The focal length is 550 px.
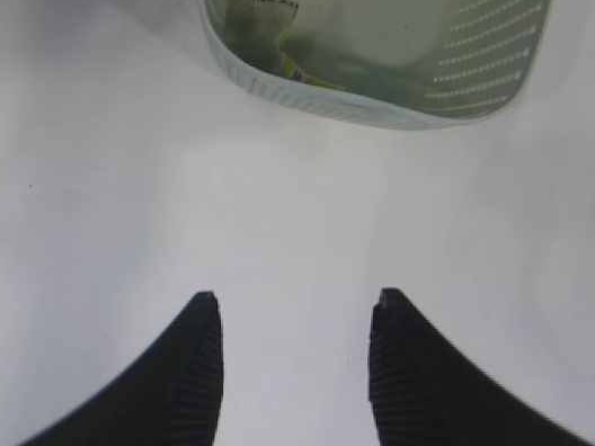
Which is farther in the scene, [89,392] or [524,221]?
[524,221]

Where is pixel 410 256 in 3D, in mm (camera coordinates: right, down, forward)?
(66, 19, 325)

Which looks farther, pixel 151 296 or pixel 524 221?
pixel 524 221

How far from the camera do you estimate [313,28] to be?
1.049 ft

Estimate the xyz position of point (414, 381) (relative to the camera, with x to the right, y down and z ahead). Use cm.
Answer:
(1.8, 2.5, 8.8)

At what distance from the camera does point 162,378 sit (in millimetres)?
84

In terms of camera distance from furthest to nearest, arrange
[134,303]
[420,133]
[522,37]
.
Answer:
[420,133]
[134,303]
[522,37]

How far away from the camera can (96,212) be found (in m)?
0.296

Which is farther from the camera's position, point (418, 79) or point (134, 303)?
point (418, 79)

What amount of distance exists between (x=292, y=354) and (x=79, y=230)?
0.436ft

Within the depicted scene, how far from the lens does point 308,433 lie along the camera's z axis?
0.313 metres

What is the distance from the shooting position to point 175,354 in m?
0.091

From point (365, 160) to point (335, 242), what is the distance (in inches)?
2.02

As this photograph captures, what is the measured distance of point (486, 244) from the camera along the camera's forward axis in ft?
1.096

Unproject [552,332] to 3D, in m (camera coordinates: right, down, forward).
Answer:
(0.154, 0.066, 0.341)

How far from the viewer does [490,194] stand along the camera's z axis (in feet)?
1.100

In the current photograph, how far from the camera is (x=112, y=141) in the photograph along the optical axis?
29.8cm

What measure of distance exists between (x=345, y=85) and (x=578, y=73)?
0.151 metres

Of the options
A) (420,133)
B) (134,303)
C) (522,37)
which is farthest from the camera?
(420,133)

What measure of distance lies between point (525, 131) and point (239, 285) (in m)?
0.198

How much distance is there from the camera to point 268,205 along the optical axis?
311mm

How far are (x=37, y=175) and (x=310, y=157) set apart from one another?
0.146 m

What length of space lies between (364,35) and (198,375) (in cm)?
27.5
